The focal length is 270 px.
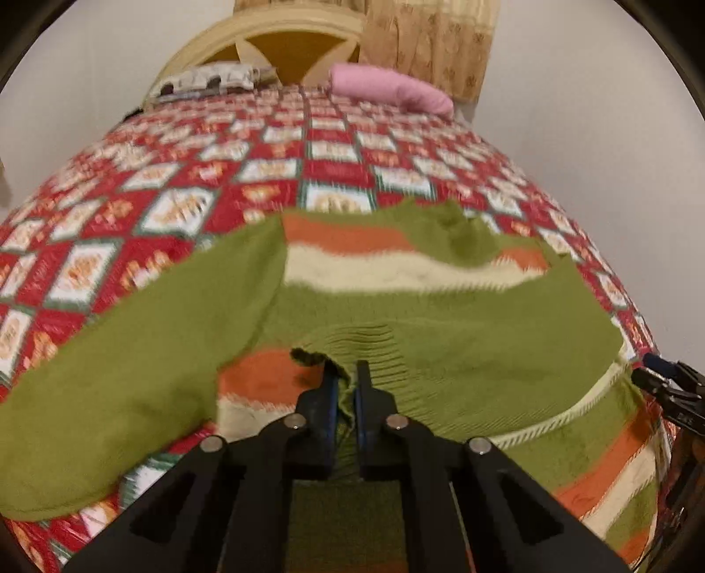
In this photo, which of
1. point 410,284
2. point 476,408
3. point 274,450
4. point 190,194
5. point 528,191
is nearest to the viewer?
point 274,450

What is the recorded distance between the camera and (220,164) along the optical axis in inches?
11.54

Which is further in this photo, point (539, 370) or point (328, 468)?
point (539, 370)

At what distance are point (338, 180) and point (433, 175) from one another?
6.49 inches

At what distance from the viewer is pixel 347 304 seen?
166mm

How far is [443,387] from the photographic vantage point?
0.130 m

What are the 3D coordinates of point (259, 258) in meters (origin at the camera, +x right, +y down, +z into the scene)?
(-0.059, -0.029, 0.180)

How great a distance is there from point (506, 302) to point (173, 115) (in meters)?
0.921

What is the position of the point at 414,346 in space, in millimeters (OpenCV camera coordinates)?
(39, 25, 146)

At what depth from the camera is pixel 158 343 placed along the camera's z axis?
12.3 cm

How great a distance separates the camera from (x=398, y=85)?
2.396 feet

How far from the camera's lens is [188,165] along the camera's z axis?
0.933 feet

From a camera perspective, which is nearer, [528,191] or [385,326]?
[385,326]

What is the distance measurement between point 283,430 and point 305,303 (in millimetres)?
95

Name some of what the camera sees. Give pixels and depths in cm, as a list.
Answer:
- red patchwork bedspread (176, 185): 24.8 cm
- small striped sweater (397, 273): 18.9 cm

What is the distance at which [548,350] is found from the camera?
0.509ft

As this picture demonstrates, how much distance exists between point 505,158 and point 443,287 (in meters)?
0.714

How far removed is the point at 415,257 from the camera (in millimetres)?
203
